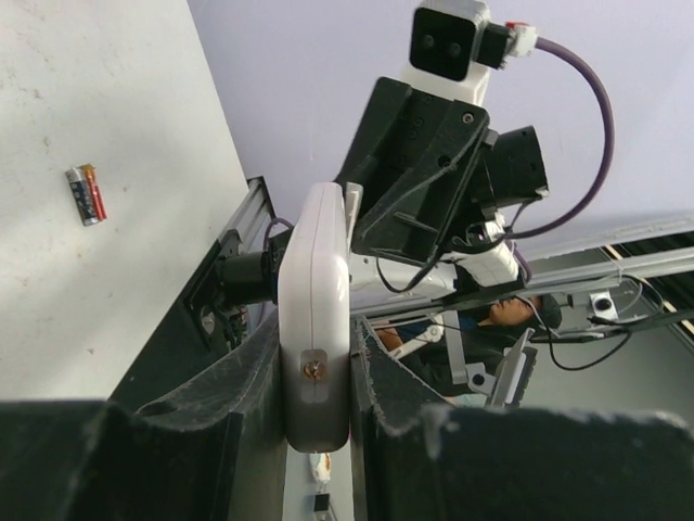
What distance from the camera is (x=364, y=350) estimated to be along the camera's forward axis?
0.348ft

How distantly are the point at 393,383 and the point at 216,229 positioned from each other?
0.546 m

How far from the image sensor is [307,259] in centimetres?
11.0

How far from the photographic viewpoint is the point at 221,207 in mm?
630

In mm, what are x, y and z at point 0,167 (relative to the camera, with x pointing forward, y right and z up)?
(281, -213, 57)

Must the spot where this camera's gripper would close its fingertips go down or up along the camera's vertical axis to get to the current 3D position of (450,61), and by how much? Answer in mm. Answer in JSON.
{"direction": "up", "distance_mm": 141}

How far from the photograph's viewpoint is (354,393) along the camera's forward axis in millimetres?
81

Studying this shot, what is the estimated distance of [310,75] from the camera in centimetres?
74.4

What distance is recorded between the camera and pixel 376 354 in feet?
0.340

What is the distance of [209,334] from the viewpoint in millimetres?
513

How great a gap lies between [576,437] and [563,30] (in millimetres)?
847

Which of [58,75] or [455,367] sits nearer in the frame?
[58,75]

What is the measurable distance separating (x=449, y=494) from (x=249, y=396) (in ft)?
0.179

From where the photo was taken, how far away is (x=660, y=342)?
3150mm

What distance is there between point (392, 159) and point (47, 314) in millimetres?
242

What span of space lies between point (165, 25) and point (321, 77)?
0.852ft

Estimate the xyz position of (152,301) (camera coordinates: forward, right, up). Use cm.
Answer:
(42.2, -17.7, -3.7)

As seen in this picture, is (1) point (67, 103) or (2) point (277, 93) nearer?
(1) point (67, 103)

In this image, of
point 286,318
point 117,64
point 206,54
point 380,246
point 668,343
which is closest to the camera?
point 286,318

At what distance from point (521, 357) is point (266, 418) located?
72.5 centimetres

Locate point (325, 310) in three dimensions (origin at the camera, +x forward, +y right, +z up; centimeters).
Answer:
(10.7, -0.5, -1.2)

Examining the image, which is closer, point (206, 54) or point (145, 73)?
point (145, 73)

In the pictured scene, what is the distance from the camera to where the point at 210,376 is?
0.289ft

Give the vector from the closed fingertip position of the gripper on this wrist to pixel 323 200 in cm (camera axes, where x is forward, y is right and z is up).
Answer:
(1.0, 0.0, 3.9)

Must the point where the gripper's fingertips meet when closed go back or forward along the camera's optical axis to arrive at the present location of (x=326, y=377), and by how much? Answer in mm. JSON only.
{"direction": "back", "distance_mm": 59}

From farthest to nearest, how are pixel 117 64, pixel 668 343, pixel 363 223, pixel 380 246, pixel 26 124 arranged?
pixel 668 343, pixel 117 64, pixel 26 124, pixel 380 246, pixel 363 223

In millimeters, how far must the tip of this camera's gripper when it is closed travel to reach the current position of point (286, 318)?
42
